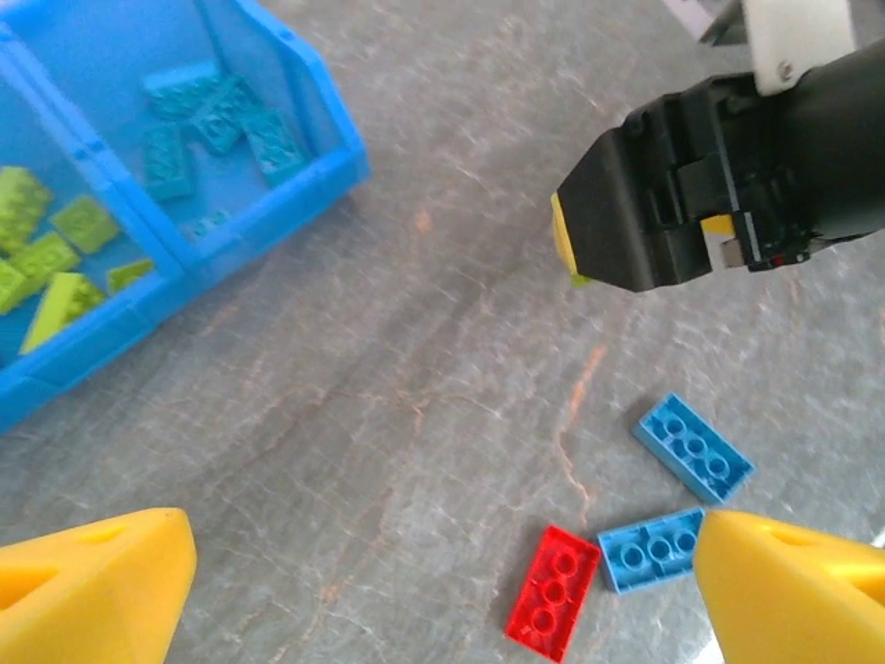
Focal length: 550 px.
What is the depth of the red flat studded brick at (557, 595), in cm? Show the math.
True size: about 3.5 cm
Edge pixels: (522, 581), (583, 605)
Size in pixels = sqrt((583 - 522)^2 + (605 - 581)^2) = 66 px
Distance = focal length * true size / size in pixels = 550 * 3.5 / 66 = 29.2 cm
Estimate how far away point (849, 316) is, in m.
0.38
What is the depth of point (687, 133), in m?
0.18
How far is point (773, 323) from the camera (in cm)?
38.4
